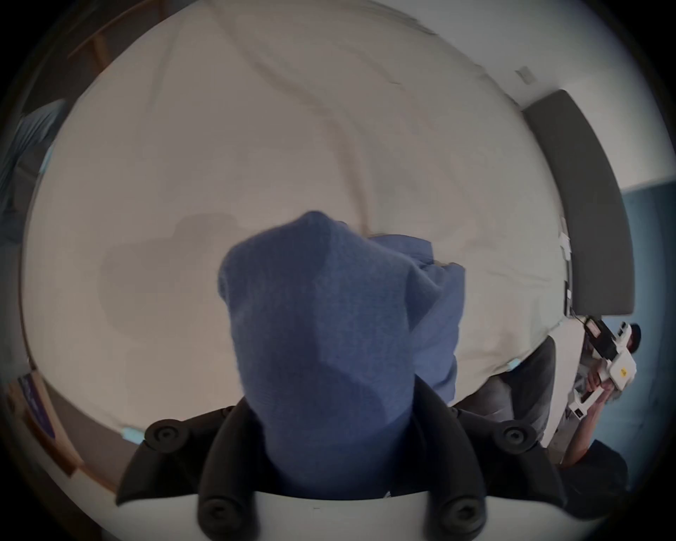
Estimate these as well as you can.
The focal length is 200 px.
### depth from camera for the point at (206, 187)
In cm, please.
around 14.9 cm

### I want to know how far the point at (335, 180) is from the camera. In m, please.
around 0.175 m

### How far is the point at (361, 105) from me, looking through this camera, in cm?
around 18.6 cm

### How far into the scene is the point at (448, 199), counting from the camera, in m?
around 0.215 m

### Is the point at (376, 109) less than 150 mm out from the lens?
no

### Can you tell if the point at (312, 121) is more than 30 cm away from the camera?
no

